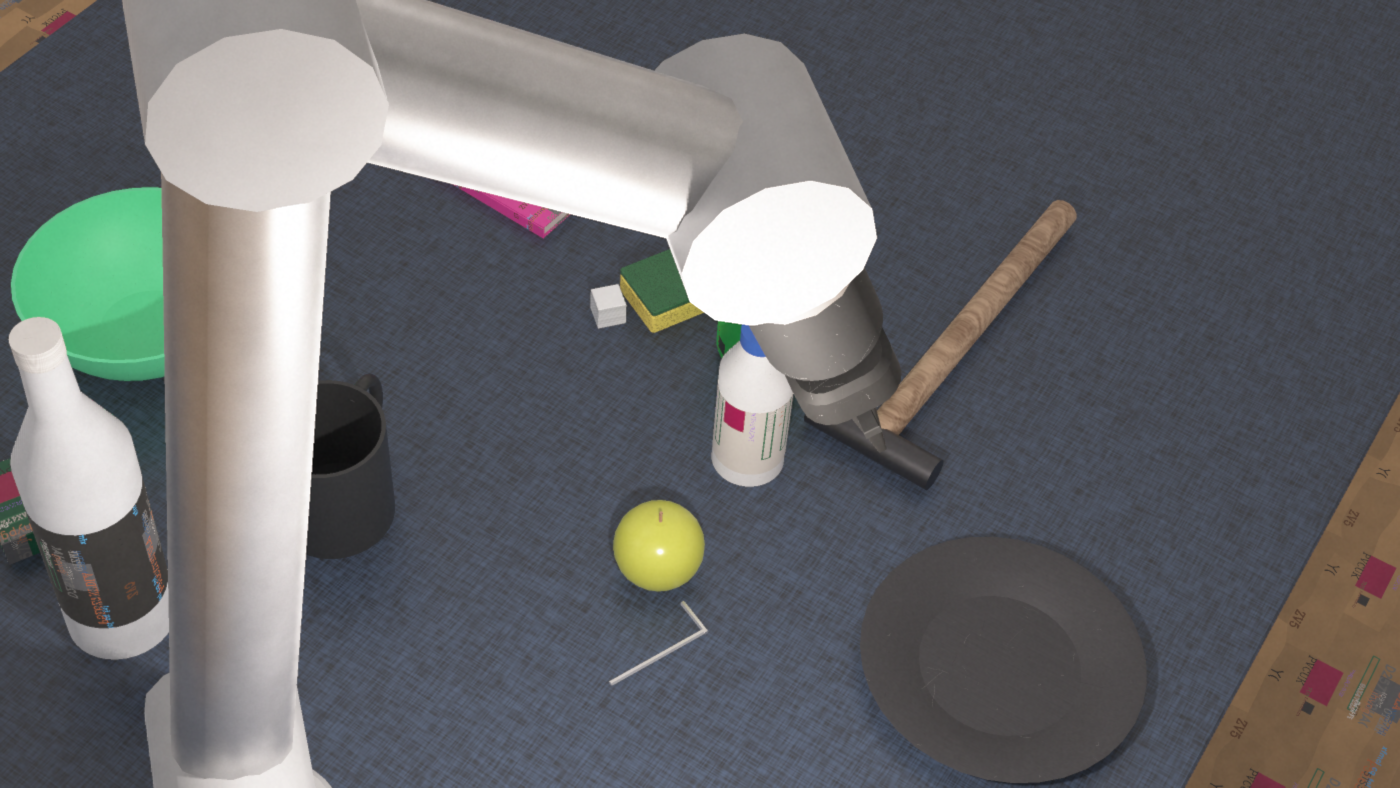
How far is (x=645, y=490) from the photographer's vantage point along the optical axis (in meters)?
1.51

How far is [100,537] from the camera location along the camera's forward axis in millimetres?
1288

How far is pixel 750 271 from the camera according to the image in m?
0.91

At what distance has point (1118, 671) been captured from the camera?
4.647 ft

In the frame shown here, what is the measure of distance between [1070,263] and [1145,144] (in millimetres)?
172

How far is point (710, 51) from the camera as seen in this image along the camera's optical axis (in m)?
0.93

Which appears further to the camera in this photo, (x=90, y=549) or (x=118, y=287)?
(x=118, y=287)

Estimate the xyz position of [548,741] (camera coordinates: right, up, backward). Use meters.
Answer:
(-0.104, -0.239, -1.372)

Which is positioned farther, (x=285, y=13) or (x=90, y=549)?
(x=90, y=549)

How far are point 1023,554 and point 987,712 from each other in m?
0.13

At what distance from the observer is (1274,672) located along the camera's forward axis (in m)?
2.45

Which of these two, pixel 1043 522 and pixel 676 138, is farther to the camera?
pixel 1043 522

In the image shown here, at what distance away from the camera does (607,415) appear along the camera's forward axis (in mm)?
1556

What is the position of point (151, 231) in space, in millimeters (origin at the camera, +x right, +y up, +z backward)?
(-443, 131, -1612)

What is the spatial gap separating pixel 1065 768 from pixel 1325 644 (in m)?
1.24

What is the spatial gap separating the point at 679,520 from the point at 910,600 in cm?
17.9

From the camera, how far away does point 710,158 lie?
2.899 feet
